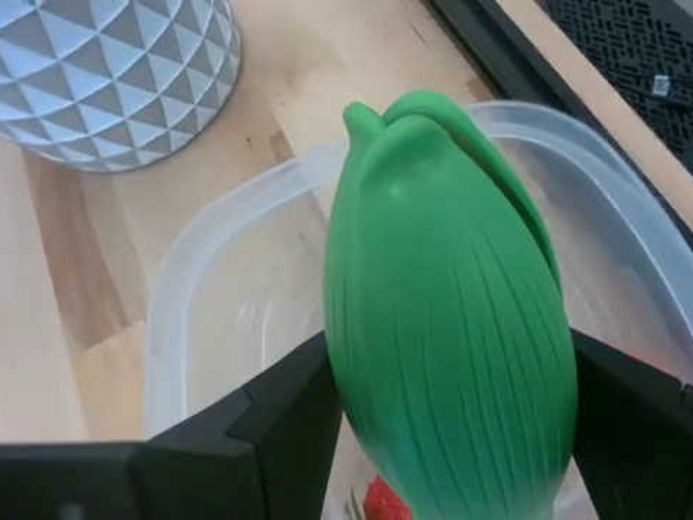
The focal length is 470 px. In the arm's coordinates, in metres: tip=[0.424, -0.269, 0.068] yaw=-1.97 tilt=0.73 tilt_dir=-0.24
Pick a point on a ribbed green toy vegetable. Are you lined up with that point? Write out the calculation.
Ribbed green toy vegetable: at (446, 289)
Spot straight below the gripper: (446, 343)
Gap right in the image ≈ 0.002 m
Gap up in the image ≈ 0.001 m
Image right, in the arm's axes = (cos(yaw), sin(yaw)) = (cos(-1.97), sin(-1.97)) = (-0.389, -0.921)
Image up, in the arm's axes = (-sin(yaw), cos(yaw)) = (0.921, -0.389)
Move = gap right × image right + gap up × image up = 0.002 × (-0.389, -0.921) + 0.001 × (0.921, -0.389) = (0.000, -0.002) m
Goal = tip + move = (0.424, -0.269) + (0.000, -0.002) = (0.424, -0.271) m
Distance to move = √(0.000² + (-0.002)²) = 0.002 m
Lined up (within 0.02 m)? 0.002 < 0.02, so yes
